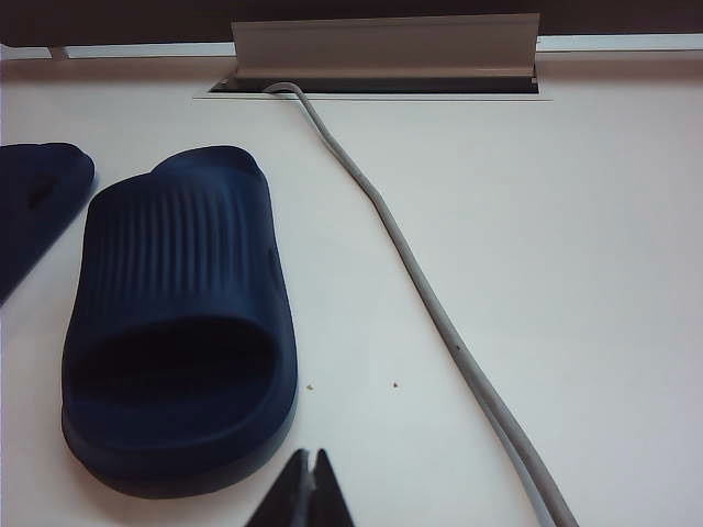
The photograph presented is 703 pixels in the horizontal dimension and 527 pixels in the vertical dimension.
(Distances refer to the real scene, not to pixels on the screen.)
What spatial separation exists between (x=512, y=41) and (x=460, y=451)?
514mm

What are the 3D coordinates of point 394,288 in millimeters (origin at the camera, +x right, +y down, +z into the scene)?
(22, 16, 300)

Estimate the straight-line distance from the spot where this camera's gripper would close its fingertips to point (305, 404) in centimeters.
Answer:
14.8

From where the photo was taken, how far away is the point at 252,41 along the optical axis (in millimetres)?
645

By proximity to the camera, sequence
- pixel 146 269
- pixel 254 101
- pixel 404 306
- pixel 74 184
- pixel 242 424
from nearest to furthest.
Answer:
pixel 242 424
pixel 146 269
pixel 404 306
pixel 74 184
pixel 254 101

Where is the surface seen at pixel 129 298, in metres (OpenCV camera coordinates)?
(-0.103, 0.016, 0.225)

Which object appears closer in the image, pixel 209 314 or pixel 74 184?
pixel 209 314

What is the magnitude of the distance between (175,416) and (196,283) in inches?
2.27

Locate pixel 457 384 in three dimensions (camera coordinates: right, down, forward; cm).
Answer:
(4.8, 5.9, 24.1)

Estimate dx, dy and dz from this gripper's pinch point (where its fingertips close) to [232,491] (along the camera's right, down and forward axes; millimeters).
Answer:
(-43, 58, 113)

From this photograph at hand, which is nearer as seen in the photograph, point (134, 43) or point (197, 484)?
point (197, 484)

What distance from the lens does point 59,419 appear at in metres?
0.244

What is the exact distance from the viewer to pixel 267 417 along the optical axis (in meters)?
0.210

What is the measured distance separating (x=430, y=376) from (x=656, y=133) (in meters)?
0.330

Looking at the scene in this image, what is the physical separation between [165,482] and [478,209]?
260mm

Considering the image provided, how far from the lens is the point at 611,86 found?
523 millimetres

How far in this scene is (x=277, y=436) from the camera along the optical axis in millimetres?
216

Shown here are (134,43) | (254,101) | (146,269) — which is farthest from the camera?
(134,43)

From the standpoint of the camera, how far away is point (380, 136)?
47.1cm

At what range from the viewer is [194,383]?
0.753 ft

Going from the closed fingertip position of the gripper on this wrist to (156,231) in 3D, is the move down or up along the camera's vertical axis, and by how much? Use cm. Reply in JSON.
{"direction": "up", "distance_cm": 5.2}

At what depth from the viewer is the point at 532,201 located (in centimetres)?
36.2

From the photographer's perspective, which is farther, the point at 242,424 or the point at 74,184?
the point at 74,184

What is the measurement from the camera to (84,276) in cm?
24.9

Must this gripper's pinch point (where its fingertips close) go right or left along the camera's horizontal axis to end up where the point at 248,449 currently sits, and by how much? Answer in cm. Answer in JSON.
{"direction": "left", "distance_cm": 3.6}

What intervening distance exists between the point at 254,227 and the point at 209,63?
535 mm

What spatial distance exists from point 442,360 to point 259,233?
11.6cm
